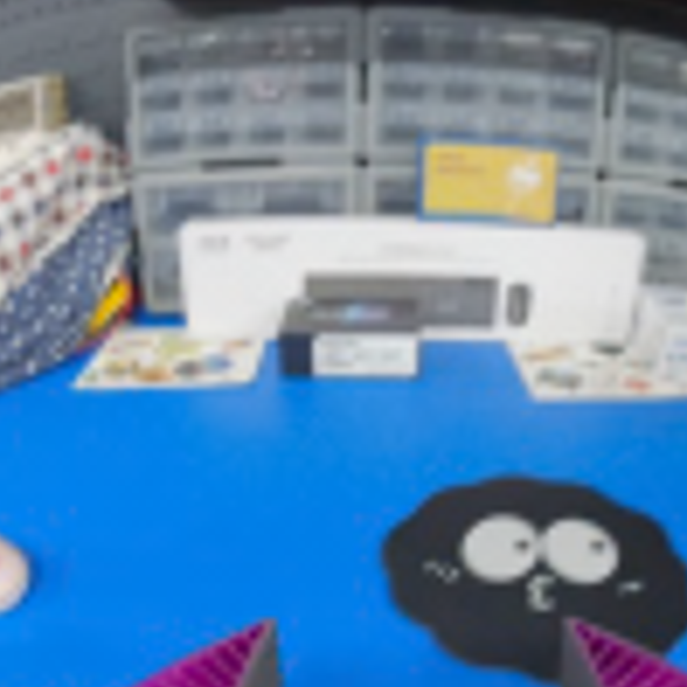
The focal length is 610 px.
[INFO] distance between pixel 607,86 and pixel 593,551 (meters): 0.535
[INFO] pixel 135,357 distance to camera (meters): 0.700
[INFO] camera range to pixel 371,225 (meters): 0.667
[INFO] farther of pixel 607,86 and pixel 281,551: pixel 607,86
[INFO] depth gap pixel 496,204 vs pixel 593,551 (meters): 0.259
